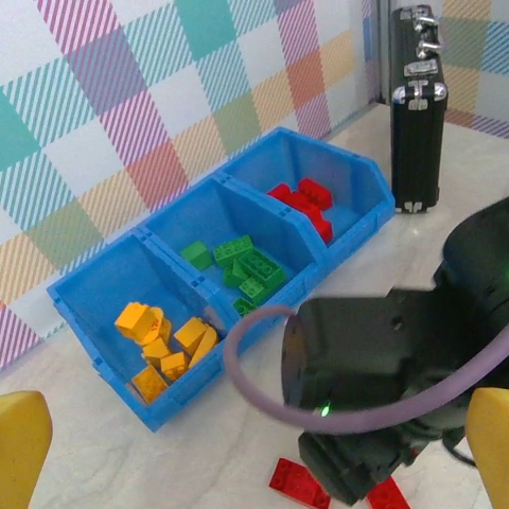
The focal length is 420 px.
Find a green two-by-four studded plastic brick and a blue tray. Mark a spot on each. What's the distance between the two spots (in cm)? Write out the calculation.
Green two-by-four studded plastic brick: pixel (225, 253), depth ≈ 66.2 cm
Blue tray: pixel (230, 206), depth ≈ 67.1 cm
Difference across the image ≈ 7.7 cm
Depth difference = 67.1 - 66.2 = 0.9 cm
Total distance = √(difference across the image² + depth difference²) = √(7.7² + 0.9²) = 7.8 cm
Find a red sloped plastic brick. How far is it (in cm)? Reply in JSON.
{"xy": [294, 481], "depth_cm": 42.4}
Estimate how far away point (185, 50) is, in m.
0.63
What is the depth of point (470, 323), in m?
0.20
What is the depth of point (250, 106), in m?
0.75
